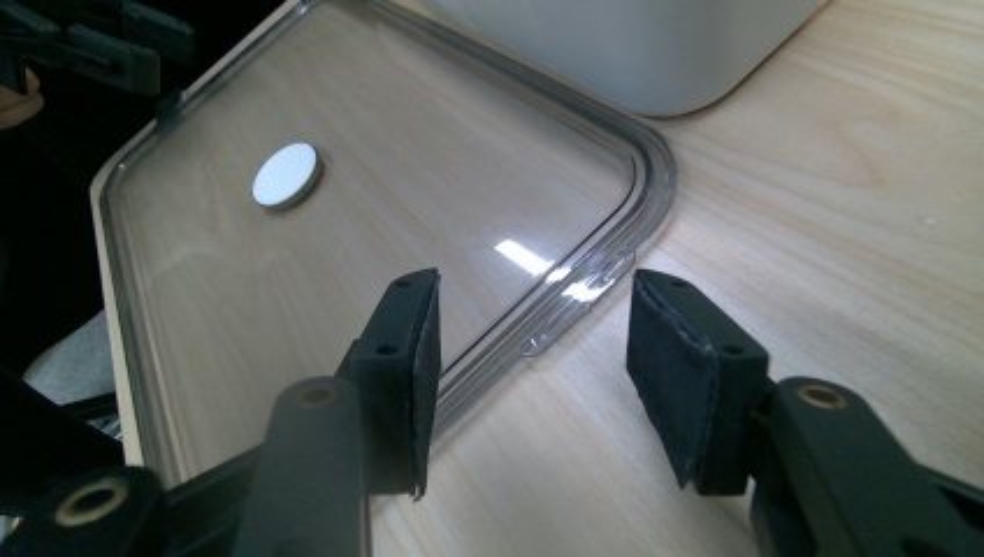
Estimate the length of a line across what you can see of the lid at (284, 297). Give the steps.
Actual size ≈ 20.3 cm
Opposite edges: (139, 430), (529, 73)
Size in the image = √((529 − 139)² + (430 − 73)²) = 529 px
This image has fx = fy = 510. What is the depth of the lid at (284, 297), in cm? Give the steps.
Distance from the camera = focal length × actual size / size in the image = 510 × 20.3 / 529 = 19.6 cm
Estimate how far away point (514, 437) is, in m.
0.135
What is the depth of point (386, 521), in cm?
13.8
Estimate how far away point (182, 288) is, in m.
0.228
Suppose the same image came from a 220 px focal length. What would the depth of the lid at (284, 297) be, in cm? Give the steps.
Distance from the camera = focal length × actual size / size in the image = 220 × 20.3 / 529 = 8.4 cm
